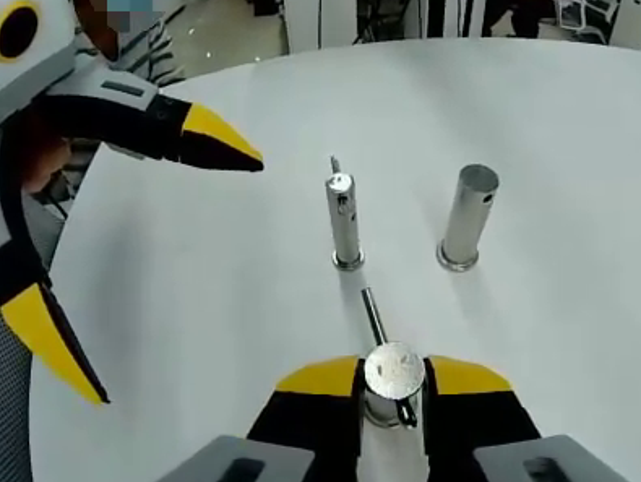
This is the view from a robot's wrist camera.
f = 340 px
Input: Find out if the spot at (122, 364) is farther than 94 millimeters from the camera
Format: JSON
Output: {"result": true}
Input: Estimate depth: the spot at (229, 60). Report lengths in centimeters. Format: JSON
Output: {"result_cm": 220}
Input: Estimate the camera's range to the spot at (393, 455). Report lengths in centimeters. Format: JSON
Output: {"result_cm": 14}
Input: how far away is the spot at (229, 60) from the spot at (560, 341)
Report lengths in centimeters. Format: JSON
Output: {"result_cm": 258}
